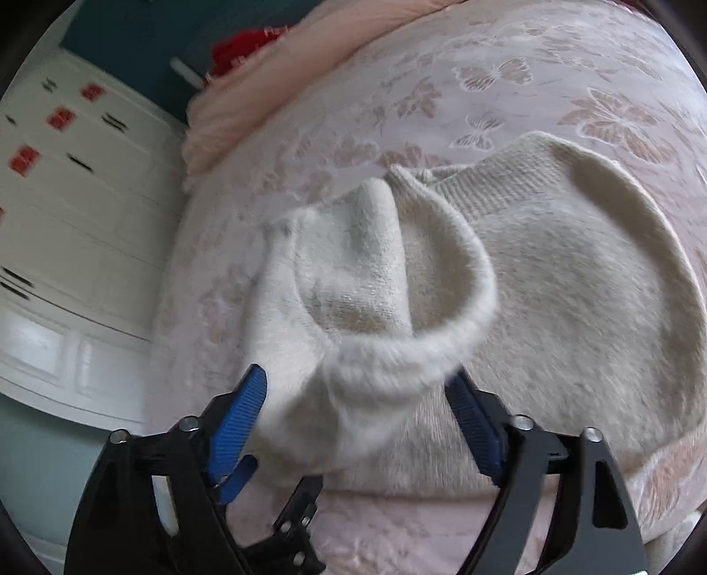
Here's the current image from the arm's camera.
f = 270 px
Q1. Report the depth value at the sweater seen at x=574, y=288. Answer in cm.
A1. About 13.4 cm from the camera.

Q2. Which is nearest the camera out of the spot at pixel x=388, y=488 and the spot at pixel x=184, y=176?
A2. Should be the spot at pixel x=388, y=488.

Q3. What's the depth of the spot at pixel x=432, y=438 in this frame? Answer in cm.
A3. Somewhere near 15.7 cm.

Q4. The spot at pixel x=134, y=299 or the spot at pixel x=194, y=358: which one is nearer the camera?
A4. The spot at pixel x=194, y=358, by the look of it.

Q5. Distance of the spot at pixel x=392, y=90 from camera < 90 cm? True or false?
A5. true

Q6. distance camera the spot at pixel x=358, y=260
Answer in cm.
A6. About 19.4 cm from the camera.

Q7. If you measured straight from the spot at pixel x=358, y=260 to the spot at pixel x=432, y=438 with a ruler, what would you get? Answer in cm.
A7. roughly 13.3 cm

